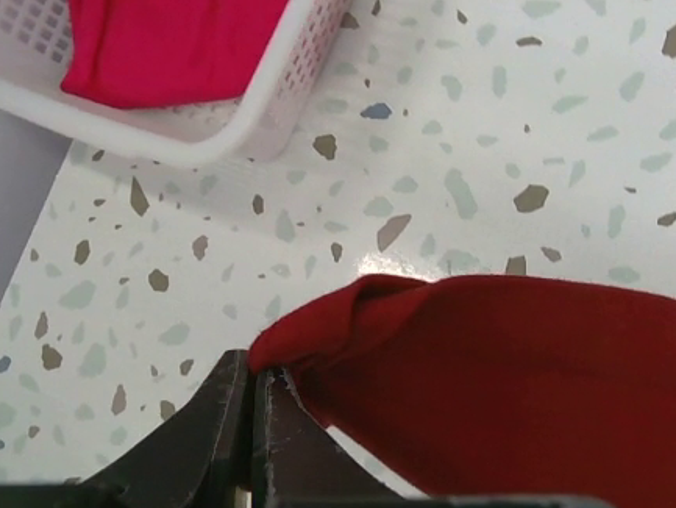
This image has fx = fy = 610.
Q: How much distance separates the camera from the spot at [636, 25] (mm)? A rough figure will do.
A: 351 mm.
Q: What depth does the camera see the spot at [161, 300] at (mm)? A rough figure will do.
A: 414 mm.
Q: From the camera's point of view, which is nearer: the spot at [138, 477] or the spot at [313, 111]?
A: The spot at [138, 477].
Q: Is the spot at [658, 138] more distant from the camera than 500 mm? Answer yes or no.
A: No.
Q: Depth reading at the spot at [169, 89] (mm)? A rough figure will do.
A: 422 mm.
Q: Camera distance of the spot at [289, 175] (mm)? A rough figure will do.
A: 402 mm.
